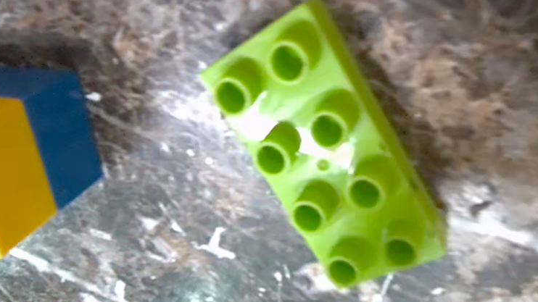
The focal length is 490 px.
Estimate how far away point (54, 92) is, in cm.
12.8
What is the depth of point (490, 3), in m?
0.10
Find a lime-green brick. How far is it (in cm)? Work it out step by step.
Position in the image: (293, 94)
Edges: (258, 34), (403, 268)
Apparent size = sqrt((403 - 258)^2 + (268 - 34)^2) = 275 px
Real size: about 5.9 cm
Depth = focal length * real size / apparent size = 490 * 5.9 / 275 = 10.5 cm
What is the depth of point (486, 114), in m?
0.11
